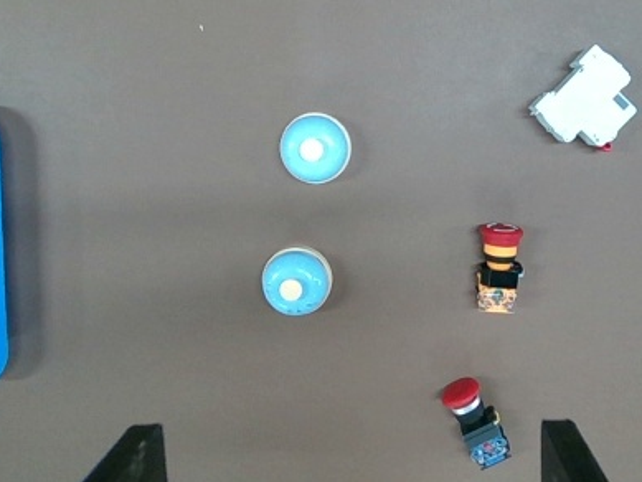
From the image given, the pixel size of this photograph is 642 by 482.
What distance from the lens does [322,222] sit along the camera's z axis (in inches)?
23.62

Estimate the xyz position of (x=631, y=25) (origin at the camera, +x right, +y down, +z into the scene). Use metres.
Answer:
(0.274, -0.191, 0.527)

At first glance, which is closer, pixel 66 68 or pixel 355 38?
pixel 355 38

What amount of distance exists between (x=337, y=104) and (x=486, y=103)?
0.14m

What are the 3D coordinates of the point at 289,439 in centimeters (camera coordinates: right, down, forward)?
(-2.9, 19.4, 64.5)

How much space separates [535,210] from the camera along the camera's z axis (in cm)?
57.0

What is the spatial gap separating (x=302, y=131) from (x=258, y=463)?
13.07 inches

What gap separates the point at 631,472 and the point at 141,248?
52.0cm

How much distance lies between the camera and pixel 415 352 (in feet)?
2.00

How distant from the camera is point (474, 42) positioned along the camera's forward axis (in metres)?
0.55

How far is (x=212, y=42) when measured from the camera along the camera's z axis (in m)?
0.58

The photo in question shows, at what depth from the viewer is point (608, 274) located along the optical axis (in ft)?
1.87

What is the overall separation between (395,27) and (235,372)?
359 millimetres

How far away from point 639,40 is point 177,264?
47.2cm

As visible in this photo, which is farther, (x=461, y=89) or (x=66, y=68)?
(x=66, y=68)

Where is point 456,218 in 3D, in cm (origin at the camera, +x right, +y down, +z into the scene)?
(12.5, -2.1, 58.2)

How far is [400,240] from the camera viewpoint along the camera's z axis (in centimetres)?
59.3

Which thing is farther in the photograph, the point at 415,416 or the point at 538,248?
the point at 415,416

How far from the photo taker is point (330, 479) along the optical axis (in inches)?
25.47

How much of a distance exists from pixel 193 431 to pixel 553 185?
0.42 m

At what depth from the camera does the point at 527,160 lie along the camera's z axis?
22.14 inches
